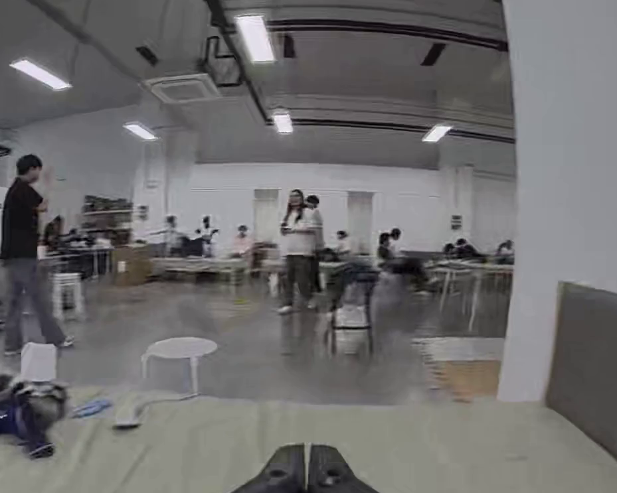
Looking at this photo, what's the depth of point (572, 332) (metres)? Just the number. 0.90
Tell me how much more distant point (319, 73) is than point (241, 16). Measure in metres. Just the number. 5.25
what is distance between point (105, 35) and point (572, 332)
Measure in metres. Just the number. 9.04
Is the distance from the camera to point (258, 337) greater than the distance to point (117, 213)? Yes or no? No
What is the depth separation between point (105, 35) and point (62, 150), the farther of the two (metres)? Just the number. 2.48
Estimate the real-world distance between point (62, 150) and point (319, 73). Measure in metres. Just the number. 7.30
